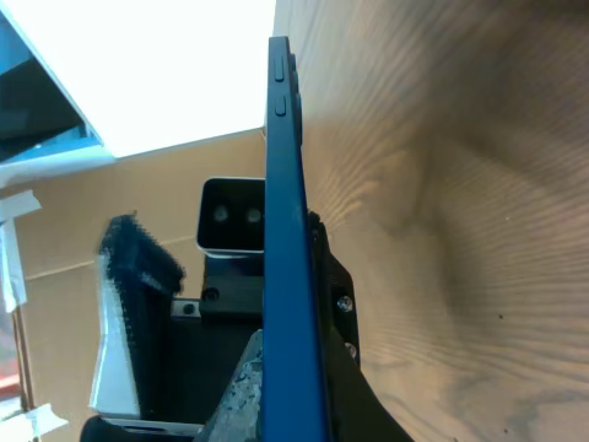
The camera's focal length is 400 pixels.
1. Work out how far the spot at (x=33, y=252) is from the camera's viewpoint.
76.8 centimetres.
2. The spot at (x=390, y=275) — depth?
42.4 centimetres.
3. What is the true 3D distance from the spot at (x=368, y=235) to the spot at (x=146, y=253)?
34.9 centimetres.
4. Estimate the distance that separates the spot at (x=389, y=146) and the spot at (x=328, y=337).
29.9 centimetres.
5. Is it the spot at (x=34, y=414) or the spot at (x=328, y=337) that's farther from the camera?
The spot at (x=34, y=414).
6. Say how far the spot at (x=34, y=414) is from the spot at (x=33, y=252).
29.7 centimetres.
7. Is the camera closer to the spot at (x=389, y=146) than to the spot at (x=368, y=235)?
Yes.
